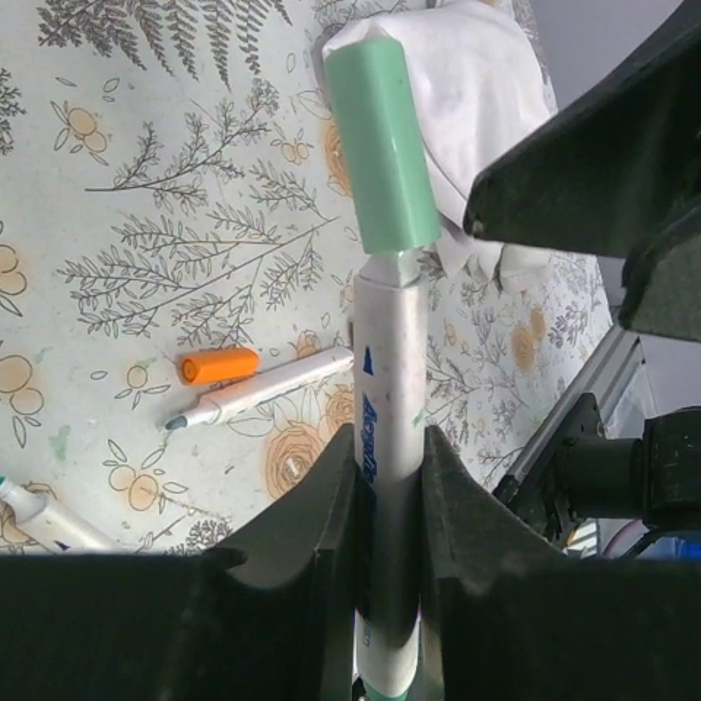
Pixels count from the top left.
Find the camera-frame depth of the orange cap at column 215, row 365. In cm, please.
24.8 cm
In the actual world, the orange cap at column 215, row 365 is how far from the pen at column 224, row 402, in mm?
15 mm
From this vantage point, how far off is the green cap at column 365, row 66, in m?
0.088 m
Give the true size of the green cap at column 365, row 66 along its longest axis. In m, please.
0.030 m
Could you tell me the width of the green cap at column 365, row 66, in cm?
1.2 cm
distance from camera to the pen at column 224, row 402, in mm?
248 mm
